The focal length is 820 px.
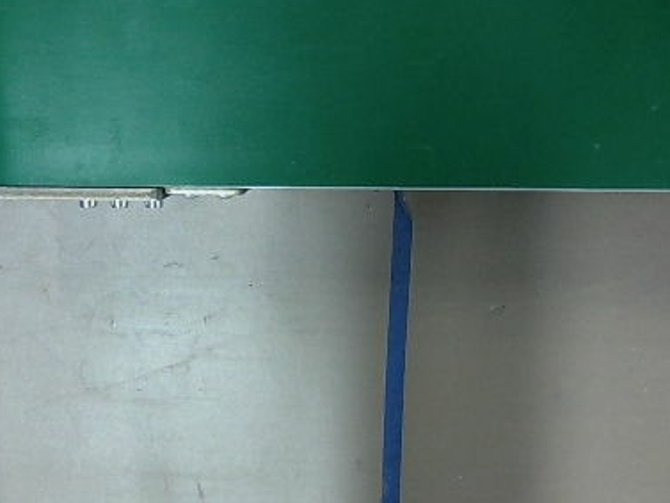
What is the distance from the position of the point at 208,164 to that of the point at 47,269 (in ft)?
0.44

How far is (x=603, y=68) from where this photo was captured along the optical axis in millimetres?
342

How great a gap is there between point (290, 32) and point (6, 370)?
0.24m

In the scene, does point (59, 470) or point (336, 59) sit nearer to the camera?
point (336, 59)

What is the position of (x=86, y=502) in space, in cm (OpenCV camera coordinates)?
(-13.6, 13.7, 45.0)

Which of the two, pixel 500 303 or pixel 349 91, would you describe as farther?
pixel 500 303

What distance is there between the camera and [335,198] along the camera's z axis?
421mm

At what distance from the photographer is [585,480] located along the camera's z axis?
448mm

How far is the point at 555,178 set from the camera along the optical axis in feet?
1.14

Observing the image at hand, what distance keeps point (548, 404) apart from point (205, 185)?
0.729ft

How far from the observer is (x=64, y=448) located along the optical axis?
44.4cm

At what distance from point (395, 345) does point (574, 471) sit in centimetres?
12.2

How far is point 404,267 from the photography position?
0.43 metres

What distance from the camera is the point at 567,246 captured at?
426mm

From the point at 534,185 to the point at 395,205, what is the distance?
91 millimetres

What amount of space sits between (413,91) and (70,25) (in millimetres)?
143

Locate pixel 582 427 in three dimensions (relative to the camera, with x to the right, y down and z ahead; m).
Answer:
(0.133, 0.095, 0.443)

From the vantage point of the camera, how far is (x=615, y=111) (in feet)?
1.13

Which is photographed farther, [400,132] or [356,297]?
[356,297]

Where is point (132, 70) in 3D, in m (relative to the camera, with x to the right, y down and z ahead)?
(-0.083, -0.075, 0.341)

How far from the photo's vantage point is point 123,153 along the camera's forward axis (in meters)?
0.35
